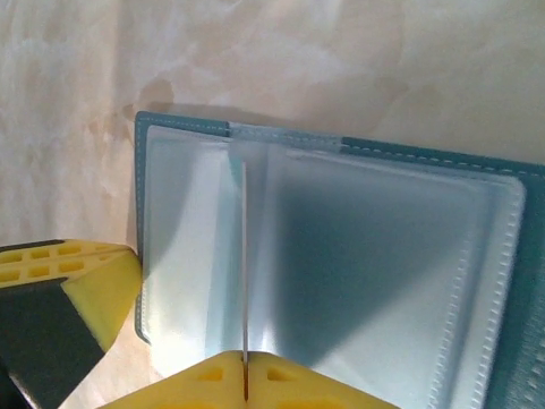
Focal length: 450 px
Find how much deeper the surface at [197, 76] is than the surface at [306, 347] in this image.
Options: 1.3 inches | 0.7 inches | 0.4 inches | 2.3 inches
1.3 inches
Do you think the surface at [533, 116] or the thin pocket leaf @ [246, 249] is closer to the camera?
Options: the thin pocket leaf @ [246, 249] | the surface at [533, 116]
the surface at [533, 116]
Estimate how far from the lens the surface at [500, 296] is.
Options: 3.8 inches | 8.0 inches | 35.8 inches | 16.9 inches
3.8 inches
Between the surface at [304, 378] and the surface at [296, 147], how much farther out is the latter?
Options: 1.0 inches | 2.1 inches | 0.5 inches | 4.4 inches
2.1 inches
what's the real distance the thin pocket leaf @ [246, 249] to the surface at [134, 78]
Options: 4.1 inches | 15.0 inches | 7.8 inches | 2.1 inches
4.1 inches
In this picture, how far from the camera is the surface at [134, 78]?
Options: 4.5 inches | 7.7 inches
7.7 inches
